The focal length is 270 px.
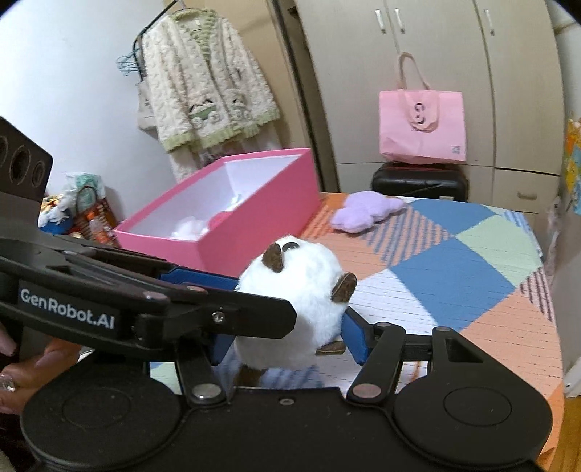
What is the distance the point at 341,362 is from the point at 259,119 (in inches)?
44.38

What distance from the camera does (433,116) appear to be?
735mm

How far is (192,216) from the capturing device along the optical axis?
48.3cm

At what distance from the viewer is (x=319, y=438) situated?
4.2 cm

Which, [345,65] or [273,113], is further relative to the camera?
[273,113]

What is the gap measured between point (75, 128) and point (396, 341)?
160.9 cm

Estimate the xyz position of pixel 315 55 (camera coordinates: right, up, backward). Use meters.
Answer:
(0.119, 0.788, -0.869)

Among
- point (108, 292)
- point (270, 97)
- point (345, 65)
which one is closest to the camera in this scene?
point (108, 292)

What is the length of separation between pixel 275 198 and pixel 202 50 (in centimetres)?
96.4

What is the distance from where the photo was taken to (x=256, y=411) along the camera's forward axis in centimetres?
5.1

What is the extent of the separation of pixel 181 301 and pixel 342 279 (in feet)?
0.29

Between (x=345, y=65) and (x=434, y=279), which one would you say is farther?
(x=345, y=65)

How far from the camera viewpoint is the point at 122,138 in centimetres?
122.9

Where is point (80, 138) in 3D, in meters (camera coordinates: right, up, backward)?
(-1.081, 0.601, -1.032)

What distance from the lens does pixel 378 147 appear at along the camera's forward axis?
100.9 centimetres

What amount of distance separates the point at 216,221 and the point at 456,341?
426 millimetres

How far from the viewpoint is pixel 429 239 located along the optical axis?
0.34m

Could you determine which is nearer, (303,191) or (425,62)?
(303,191)

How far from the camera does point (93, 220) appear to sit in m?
0.96

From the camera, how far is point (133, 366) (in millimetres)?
67

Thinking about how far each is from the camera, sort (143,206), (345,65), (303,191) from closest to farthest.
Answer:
(303,191) < (345,65) < (143,206)

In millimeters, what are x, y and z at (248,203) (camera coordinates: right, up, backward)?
(-42, 56, -307)

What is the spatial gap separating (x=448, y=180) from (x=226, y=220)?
0.80 metres
